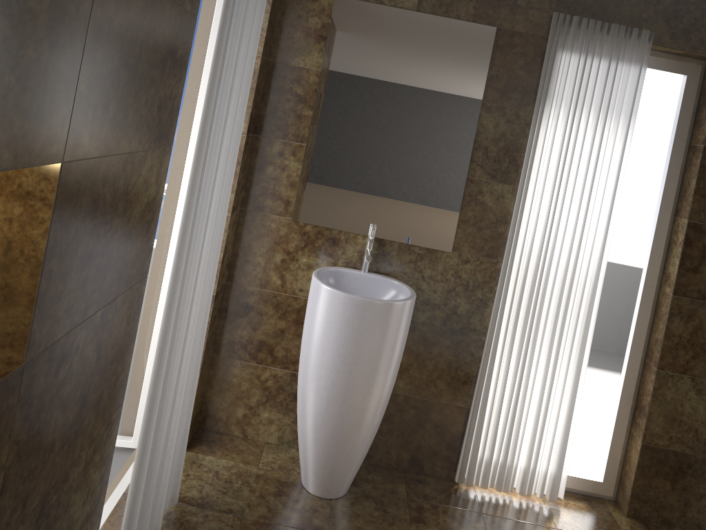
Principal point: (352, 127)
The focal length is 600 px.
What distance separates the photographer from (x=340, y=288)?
108 inches

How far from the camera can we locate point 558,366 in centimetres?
278

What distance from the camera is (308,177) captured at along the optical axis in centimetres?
281

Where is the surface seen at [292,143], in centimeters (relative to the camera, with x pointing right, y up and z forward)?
(-28, -8, 281)

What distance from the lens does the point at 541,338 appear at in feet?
9.10

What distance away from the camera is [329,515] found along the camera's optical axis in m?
2.41

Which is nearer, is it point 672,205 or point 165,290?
point 165,290

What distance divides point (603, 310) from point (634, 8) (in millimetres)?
3525

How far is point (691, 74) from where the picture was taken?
2872 mm

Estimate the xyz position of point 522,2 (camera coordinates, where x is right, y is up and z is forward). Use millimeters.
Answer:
(794, 585, 2783)

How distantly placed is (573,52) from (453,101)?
0.60 m

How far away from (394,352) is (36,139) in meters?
1.89

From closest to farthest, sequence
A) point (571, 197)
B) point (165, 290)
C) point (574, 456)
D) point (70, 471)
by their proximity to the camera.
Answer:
point (70, 471)
point (165, 290)
point (571, 197)
point (574, 456)

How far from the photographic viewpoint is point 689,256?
110 inches

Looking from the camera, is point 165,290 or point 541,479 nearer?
point 165,290

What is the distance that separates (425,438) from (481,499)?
349mm

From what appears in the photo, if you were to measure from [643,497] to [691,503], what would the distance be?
22cm

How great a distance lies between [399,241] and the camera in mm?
2802

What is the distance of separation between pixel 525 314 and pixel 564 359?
30 cm

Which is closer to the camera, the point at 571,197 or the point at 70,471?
the point at 70,471

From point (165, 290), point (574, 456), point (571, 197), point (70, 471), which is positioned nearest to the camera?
point (70, 471)

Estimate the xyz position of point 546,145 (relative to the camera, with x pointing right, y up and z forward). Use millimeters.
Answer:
(903, -85, 2782)

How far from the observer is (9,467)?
3.46 ft
